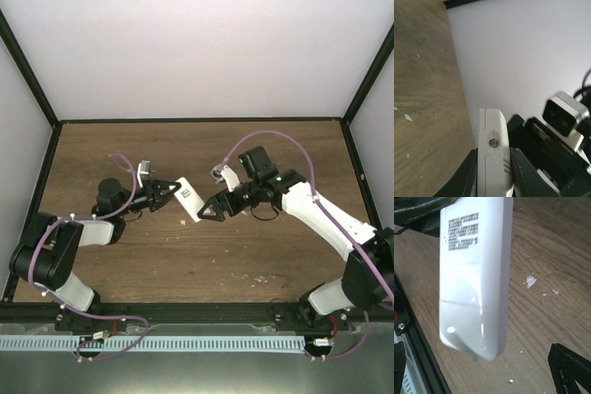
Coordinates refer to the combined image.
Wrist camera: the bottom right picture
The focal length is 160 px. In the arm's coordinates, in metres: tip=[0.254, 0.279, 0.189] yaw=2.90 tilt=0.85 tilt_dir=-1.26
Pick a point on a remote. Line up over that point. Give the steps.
Remote: pixel (473, 279)
Where the gripper would land: (490, 352)
Gap right in the image ≈ -0.002 m
Gap up in the image ≈ 0.045 m
Image right, in the arm's axes = (cos(yaw), sin(yaw)) = (cos(2.90), sin(2.90)) = (-0.971, 0.239)
Image up, in the arm's axes = (-sin(yaw), cos(yaw)) = (-0.239, -0.971)
Move = gap right · image right + gap up · image up = -0.002 · (-0.971, 0.239) + 0.045 · (-0.239, -0.971) = (-0.009, -0.044) m
Goal = tip + move = (0.254, 0.279) + (-0.009, -0.044) = (0.245, 0.235) m
Distance to move = √((-0.009)² + (-0.044)²) = 0.045 m
Lined up before moving (within 0.02 m)? 0.045 ≥ 0.02, so no
